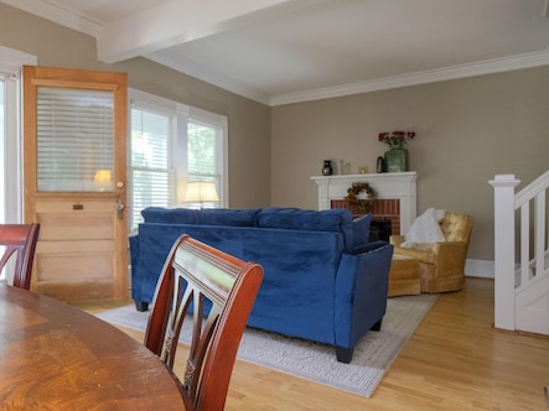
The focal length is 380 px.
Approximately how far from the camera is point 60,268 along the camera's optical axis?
10.5ft

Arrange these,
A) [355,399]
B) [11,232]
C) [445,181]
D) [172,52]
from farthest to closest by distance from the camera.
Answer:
[445,181], [172,52], [355,399], [11,232]

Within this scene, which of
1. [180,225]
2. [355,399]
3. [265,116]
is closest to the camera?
[355,399]

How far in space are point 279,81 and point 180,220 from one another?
10.5ft

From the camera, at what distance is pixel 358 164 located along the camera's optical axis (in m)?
5.56

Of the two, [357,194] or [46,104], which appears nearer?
[46,104]

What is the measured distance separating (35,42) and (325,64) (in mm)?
3145

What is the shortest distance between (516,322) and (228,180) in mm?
3652

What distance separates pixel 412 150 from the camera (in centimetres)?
523

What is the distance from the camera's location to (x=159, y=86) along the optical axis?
4.28m

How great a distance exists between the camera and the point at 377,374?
2.07 metres

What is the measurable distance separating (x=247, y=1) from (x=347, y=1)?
979 mm

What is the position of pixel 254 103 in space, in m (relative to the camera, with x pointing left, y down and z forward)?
(0.32, -1.59, 5.90)

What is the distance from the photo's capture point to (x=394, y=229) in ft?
17.2

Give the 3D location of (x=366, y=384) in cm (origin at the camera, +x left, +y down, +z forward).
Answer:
(-46, 91, 195)

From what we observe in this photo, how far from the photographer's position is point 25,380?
49 centimetres

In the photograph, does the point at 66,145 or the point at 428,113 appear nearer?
the point at 66,145

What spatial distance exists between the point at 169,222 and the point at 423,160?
3619 millimetres

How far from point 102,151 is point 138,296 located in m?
1.36

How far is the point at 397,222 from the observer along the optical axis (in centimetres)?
523

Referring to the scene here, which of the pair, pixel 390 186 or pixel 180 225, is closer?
pixel 180 225

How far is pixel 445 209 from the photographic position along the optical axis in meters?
4.95

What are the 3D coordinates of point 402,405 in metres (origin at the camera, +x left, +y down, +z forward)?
(-0.58, 0.92, 1.78)
